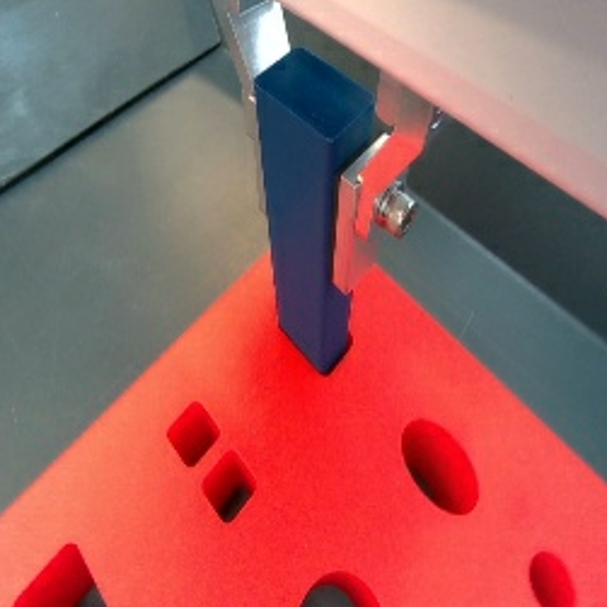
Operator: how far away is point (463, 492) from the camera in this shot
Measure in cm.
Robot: 17.8 centimeters
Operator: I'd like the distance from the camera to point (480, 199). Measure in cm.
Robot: 27.8 centimeters
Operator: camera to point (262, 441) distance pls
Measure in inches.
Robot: 6.7 inches
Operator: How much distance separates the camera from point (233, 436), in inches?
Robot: 6.7 inches
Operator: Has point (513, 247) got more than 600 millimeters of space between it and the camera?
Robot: No
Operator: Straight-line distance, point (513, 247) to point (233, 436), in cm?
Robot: 22.5 centimeters
